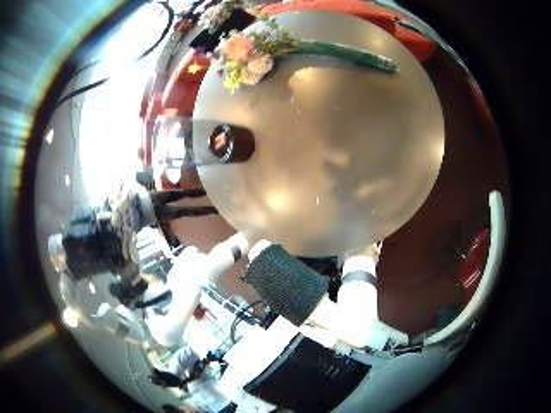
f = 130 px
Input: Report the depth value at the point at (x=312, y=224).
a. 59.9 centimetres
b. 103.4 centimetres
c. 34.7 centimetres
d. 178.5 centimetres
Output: c
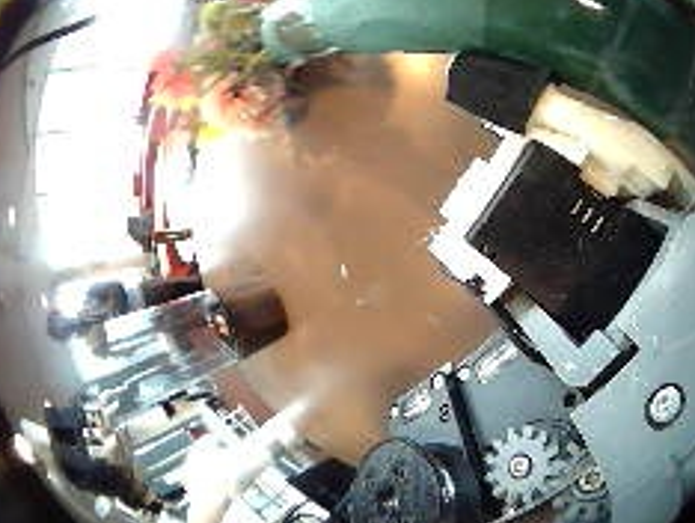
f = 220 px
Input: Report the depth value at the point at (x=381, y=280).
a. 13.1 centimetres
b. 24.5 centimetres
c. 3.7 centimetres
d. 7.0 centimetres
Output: b
